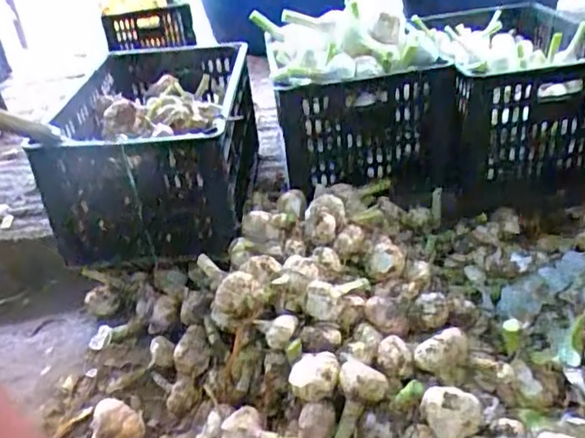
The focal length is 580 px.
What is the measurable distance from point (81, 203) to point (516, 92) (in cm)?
70.7

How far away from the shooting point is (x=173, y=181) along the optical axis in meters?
0.926

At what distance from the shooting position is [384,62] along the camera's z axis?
0.932m

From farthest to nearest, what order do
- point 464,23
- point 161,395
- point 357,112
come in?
point 464,23, point 357,112, point 161,395

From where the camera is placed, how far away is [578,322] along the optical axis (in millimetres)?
745

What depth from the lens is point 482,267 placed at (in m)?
0.947

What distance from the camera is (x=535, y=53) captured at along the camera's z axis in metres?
1.129

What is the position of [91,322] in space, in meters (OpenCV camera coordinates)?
(-0.341, 0.176, 0.992)

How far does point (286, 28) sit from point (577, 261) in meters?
0.671

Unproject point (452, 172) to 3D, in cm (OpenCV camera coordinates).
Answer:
(31.2, -9.1, 112.7)

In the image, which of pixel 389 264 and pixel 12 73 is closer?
pixel 389 264

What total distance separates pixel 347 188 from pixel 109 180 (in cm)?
38.9

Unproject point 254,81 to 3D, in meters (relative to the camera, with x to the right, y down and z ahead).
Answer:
(-0.098, -0.359, 1.517)

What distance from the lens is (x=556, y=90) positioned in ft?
3.012

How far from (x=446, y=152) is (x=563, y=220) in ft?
0.838

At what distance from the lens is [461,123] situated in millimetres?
1076

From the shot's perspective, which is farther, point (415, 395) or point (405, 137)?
point (405, 137)

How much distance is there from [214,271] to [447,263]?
392 millimetres

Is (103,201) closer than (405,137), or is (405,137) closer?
(103,201)

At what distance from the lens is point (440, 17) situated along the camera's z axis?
119.9cm

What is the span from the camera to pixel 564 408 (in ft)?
2.236

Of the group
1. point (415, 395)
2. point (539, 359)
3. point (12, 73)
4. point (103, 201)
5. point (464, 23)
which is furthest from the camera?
point (12, 73)

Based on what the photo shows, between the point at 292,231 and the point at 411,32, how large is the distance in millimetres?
449
